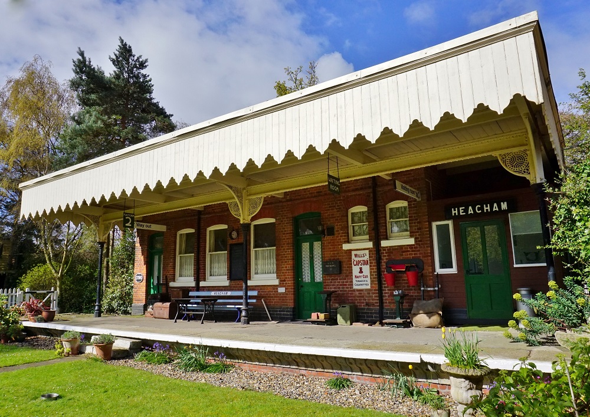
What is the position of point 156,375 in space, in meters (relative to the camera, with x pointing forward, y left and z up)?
(6.54, 2.19, -2.63)

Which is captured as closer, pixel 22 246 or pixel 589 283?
pixel 589 283

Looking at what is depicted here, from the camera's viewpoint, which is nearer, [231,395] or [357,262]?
[231,395]

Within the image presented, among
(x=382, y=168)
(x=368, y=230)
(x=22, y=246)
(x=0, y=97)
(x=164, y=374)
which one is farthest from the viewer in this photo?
(x=22, y=246)

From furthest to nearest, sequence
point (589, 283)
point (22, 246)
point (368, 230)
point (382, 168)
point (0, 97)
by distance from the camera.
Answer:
point (22, 246) → point (0, 97) → point (368, 230) → point (382, 168) → point (589, 283)

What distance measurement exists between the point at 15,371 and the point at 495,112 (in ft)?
29.4

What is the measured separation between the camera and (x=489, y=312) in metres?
8.62

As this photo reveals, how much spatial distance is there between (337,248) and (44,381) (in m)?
6.64

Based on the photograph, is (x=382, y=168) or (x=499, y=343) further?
(x=382, y=168)

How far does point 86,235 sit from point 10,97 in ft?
24.6

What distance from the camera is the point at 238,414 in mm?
4645

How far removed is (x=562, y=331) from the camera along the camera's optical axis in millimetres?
5523

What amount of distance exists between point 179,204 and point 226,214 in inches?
56.1

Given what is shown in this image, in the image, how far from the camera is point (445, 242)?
932 centimetres

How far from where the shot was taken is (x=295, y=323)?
10.2m

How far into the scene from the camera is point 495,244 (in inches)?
347

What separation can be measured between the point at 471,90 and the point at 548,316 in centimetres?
309

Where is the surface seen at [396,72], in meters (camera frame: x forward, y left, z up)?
(6.06, -1.49, 1.99)

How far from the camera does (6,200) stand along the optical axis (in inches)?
934

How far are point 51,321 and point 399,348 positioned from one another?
10267 millimetres

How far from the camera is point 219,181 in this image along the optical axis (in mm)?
9477

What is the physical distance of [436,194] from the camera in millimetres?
10148

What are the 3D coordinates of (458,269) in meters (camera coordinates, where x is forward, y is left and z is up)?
(9.04, -3.57, -1.32)
